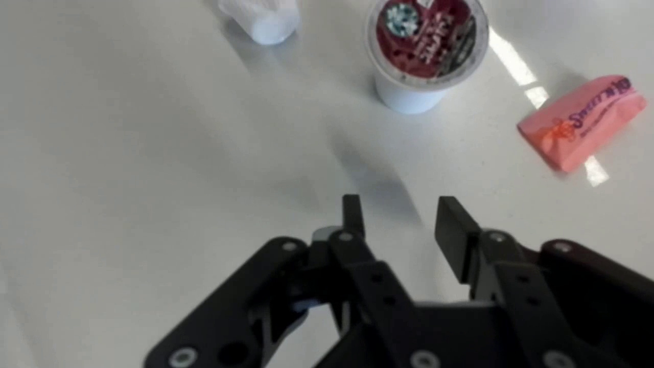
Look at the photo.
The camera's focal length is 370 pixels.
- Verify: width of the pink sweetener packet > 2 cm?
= Yes.
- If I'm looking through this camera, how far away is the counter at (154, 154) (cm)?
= 20
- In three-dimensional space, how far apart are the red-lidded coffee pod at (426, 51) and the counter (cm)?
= 15
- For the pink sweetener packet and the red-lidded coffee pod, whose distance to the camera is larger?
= pink sweetener packet
